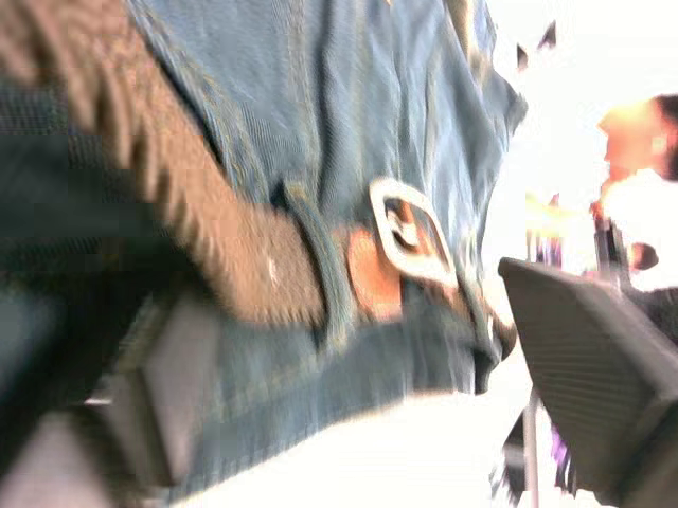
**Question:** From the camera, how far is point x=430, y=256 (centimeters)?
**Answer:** 18.2

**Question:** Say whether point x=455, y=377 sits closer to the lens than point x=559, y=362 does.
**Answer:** nope

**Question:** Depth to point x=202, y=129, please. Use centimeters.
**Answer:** 8.6

